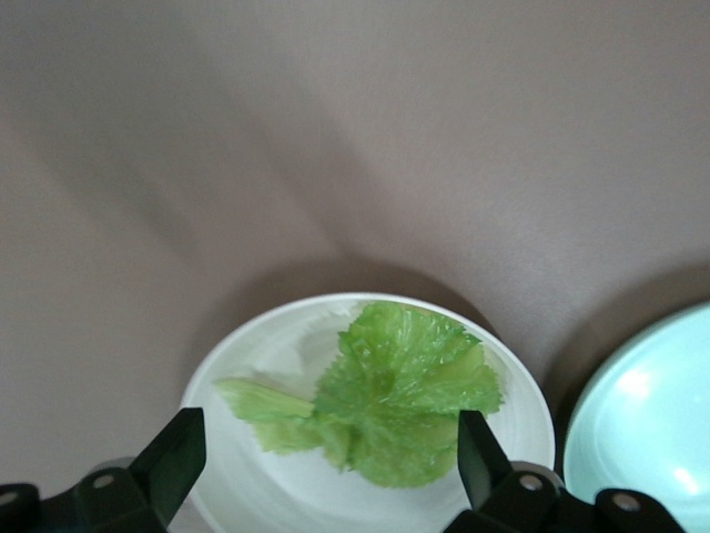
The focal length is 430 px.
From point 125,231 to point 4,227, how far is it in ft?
0.241

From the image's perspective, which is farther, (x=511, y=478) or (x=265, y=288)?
(x=265, y=288)

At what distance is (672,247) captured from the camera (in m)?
0.239

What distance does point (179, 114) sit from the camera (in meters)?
0.228

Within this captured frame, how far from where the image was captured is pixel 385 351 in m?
0.250

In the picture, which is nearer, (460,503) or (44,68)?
(44,68)

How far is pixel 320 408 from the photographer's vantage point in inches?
10.59

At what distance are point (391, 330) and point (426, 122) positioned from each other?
11.4cm

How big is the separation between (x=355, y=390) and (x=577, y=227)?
0.521 feet

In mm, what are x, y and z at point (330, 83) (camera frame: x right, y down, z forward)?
(-15, -96, 220)

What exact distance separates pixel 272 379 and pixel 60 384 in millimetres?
150

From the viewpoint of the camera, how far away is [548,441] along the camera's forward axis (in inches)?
9.82

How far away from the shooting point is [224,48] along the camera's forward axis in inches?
8.51

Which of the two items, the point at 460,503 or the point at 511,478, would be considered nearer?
the point at 511,478

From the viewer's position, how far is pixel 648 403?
26.1 centimetres

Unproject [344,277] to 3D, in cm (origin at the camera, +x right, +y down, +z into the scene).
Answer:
(-0.8, 0.3, 25.4)

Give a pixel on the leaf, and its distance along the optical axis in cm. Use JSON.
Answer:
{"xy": [387, 395], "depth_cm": 25.9}

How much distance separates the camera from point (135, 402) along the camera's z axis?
0.290m
